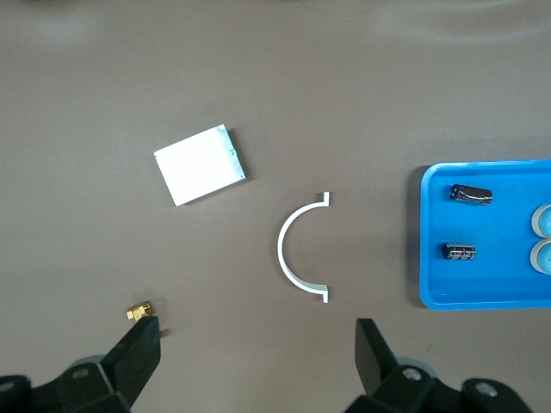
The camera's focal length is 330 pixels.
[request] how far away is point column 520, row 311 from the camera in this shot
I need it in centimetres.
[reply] 62.7 centimetres.
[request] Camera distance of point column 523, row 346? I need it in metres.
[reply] 0.633 metres.
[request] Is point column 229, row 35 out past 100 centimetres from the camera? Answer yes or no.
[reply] No.
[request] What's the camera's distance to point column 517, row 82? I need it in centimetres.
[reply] 58.9 centimetres.
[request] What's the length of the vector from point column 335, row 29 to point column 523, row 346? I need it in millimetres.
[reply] 688 millimetres.
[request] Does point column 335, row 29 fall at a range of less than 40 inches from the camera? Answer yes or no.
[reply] Yes.
